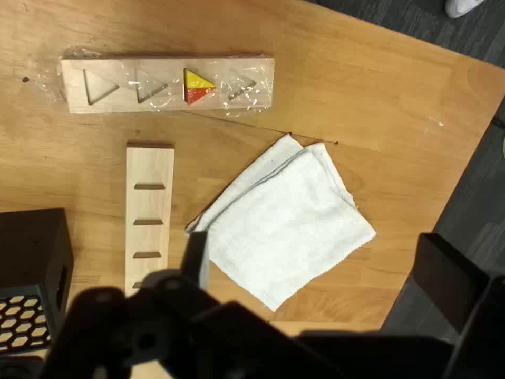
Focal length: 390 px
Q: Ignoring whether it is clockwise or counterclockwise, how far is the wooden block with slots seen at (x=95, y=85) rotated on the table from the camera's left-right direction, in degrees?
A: 3
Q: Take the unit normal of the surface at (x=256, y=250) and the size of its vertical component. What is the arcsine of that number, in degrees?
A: 87
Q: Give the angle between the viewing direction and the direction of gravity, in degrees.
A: 32
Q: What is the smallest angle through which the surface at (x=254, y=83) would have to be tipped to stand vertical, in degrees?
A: 89
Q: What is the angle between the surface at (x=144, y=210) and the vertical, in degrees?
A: 85
